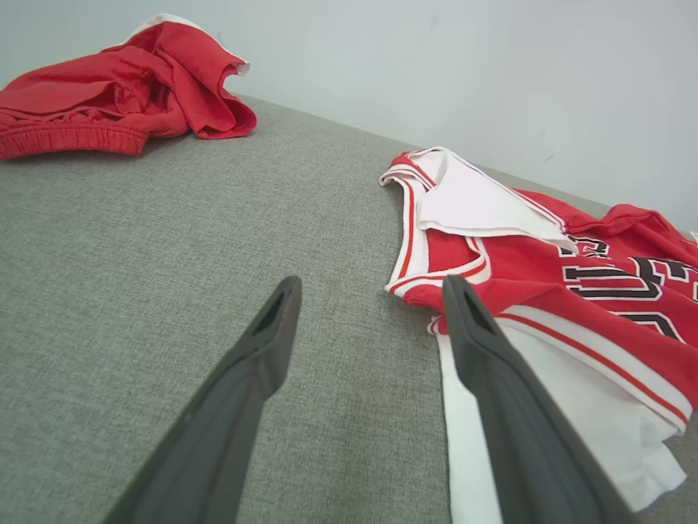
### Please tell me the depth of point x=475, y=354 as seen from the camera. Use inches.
3.0 inches.

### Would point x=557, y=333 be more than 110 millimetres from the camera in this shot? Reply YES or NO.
YES.

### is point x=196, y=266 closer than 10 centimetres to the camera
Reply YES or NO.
NO.

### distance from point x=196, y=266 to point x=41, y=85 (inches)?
8.7 inches.

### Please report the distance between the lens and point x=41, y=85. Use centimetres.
26.8 centimetres.

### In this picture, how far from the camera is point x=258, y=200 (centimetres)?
24.1 centimetres.

